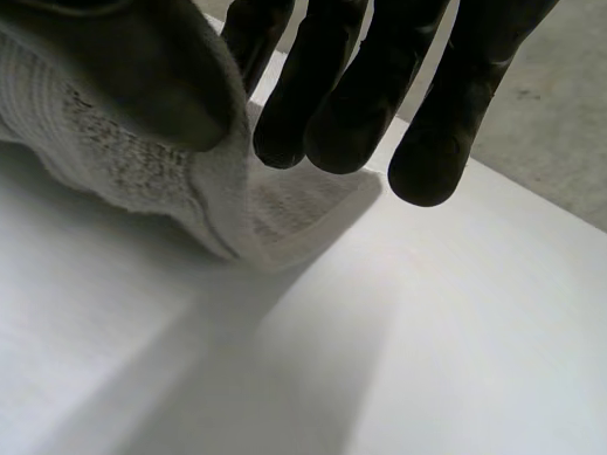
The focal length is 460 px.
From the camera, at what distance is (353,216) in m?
0.428

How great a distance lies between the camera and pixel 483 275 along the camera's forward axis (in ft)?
1.461

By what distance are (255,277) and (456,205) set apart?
11.86 inches

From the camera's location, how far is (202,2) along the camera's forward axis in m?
0.730

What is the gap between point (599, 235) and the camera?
617 millimetres

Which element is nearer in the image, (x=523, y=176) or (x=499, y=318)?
(x=499, y=318)

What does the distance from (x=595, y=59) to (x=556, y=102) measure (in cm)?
6.4

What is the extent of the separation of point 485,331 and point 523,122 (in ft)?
1.199

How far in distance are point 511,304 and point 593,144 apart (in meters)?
0.319

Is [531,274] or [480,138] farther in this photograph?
[480,138]

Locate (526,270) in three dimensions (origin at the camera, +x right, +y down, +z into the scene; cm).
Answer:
(22.5, 4.3, 47.8)

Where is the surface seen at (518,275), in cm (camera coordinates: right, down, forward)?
(21.2, 4.7, 46.7)

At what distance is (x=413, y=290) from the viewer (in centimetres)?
39.4

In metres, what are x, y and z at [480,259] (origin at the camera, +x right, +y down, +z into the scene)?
(0.174, 0.031, 0.465)

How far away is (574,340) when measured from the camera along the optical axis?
0.420 metres

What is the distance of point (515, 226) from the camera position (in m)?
0.546

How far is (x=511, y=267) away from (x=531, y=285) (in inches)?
0.99

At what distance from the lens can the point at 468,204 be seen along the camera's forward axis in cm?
54.8

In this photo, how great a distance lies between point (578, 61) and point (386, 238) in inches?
14.68

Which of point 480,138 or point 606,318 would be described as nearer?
point 606,318

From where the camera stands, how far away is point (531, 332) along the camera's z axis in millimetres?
405
